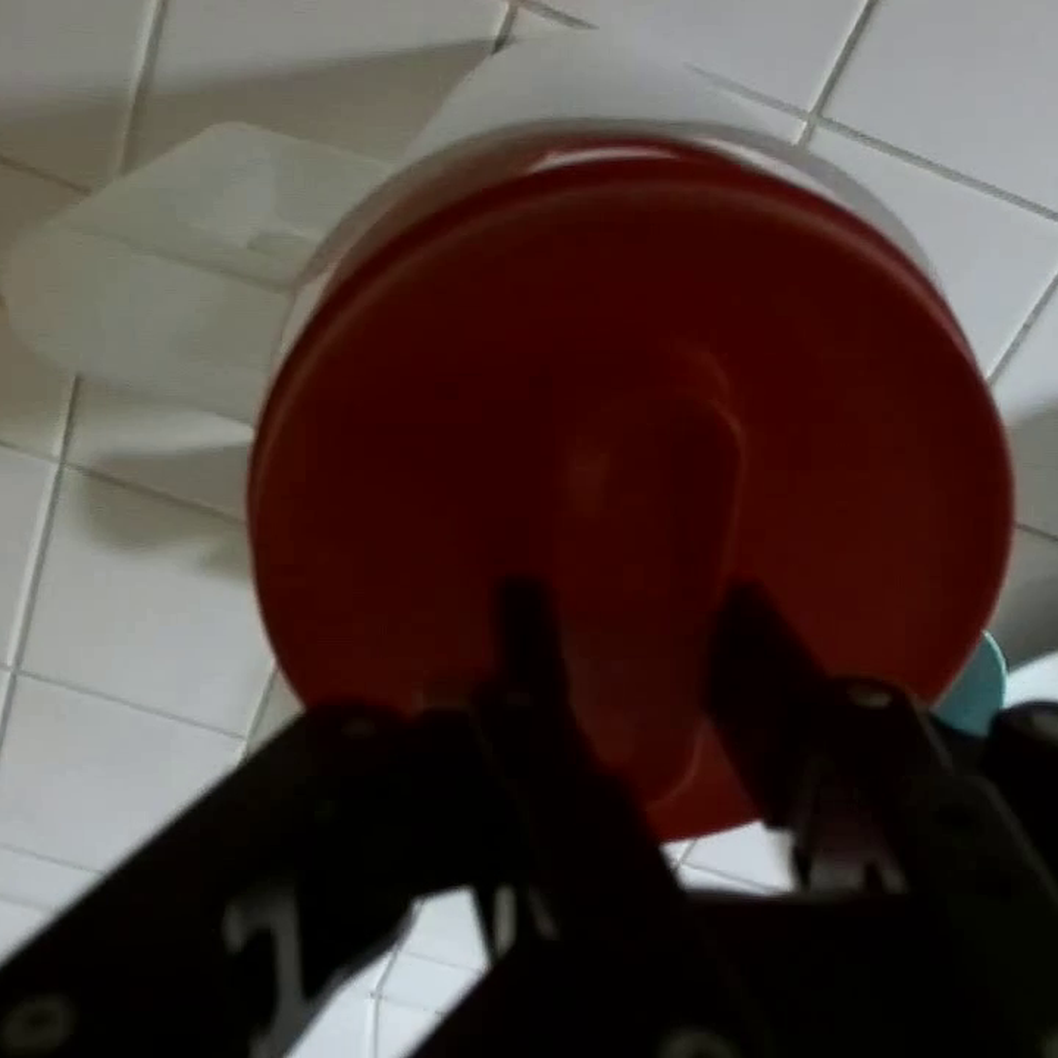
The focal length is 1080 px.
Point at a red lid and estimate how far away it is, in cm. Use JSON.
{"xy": [634, 398], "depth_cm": 14.6}
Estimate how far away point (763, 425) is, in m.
0.154
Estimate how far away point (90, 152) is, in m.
0.386
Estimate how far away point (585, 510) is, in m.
0.153
